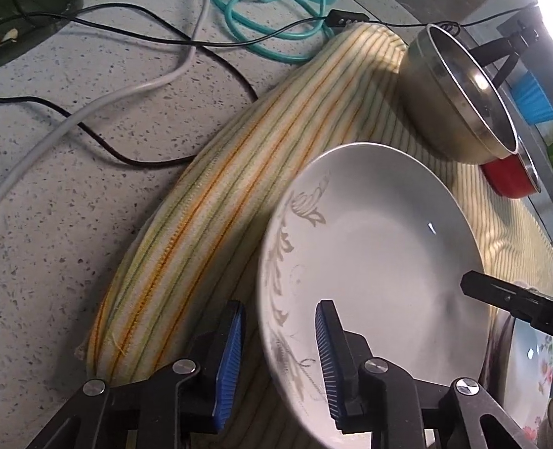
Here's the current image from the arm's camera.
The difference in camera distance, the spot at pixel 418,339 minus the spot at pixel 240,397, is 2.1 inches.
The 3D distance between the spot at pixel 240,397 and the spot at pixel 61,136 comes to 6.4 inches.
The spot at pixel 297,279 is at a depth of 5.8 inches.
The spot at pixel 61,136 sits 5.2 inches from the camera.
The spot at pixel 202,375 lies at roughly 3.0 inches from the camera.
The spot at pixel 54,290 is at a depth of 4.8 inches.
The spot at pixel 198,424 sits 2.6 inches from the camera.
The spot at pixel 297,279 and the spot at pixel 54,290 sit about 4.9 inches from each other.
